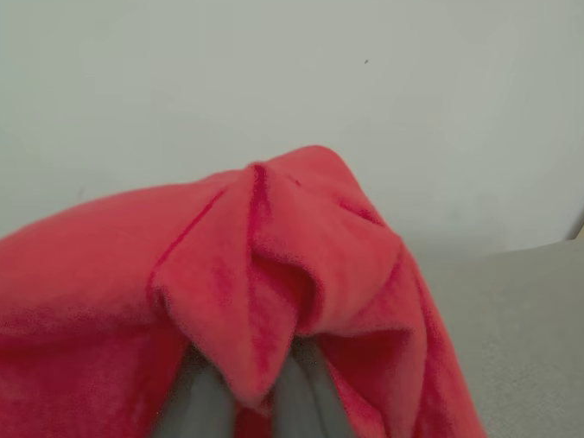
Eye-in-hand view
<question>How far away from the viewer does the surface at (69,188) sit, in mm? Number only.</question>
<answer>483</answer>
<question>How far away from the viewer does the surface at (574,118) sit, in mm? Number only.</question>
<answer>943</answer>
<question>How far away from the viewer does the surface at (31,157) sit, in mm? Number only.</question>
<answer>442</answer>
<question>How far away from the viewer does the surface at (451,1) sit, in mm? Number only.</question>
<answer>597</answer>
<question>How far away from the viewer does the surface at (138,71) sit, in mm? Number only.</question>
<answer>448</answer>
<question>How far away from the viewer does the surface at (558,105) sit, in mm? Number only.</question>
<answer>886</answer>
